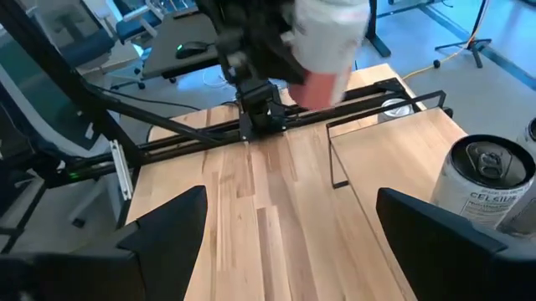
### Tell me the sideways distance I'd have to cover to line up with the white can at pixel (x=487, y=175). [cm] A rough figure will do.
right by 15

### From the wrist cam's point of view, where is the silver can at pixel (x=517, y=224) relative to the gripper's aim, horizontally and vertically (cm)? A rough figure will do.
right by 23 and down by 11

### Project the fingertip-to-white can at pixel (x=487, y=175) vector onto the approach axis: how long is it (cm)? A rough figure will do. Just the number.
9

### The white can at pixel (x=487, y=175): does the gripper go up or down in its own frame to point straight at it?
down

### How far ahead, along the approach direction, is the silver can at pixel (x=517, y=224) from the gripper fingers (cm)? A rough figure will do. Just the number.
13

